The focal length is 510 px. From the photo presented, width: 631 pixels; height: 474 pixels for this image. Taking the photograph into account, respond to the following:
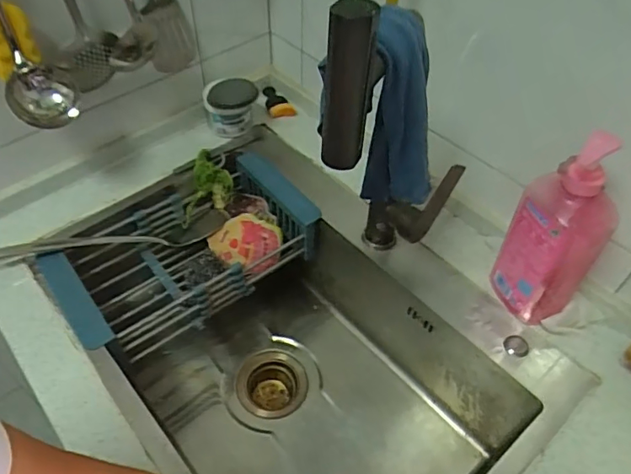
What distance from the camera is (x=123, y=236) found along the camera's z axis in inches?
29.96

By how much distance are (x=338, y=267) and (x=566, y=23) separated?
46.1 centimetres

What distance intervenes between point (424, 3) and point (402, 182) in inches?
10.99

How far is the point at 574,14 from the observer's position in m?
0.622

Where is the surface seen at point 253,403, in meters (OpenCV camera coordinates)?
(-0.098, 0.260, 0.800)

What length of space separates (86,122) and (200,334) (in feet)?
1.277

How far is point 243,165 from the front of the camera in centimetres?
86.9

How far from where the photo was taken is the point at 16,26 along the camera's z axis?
595 millimetres

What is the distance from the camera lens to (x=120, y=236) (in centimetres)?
75.8

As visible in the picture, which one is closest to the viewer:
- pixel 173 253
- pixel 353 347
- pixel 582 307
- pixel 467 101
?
pixel 582 307

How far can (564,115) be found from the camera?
0.708 meters

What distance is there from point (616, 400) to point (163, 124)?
75.8 cm

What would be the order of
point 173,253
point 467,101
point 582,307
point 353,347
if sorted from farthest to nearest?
point 353,347, point 173,253, point 467,101, point 582,307

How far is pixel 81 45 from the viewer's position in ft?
2.113

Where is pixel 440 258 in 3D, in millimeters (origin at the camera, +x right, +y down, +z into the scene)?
(177, 31, 733)

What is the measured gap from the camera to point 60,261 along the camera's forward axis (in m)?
0.718

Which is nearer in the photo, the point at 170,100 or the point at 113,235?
the point at 113,235

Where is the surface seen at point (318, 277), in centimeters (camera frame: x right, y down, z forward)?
(0.4, 7.1, 88.4)

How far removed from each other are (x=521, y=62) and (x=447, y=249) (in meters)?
0.269

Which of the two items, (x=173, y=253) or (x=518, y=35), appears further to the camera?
(x=173, y=253)

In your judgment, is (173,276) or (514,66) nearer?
(514,66)

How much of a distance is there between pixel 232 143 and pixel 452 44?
396 mm

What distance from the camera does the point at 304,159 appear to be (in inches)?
34.96
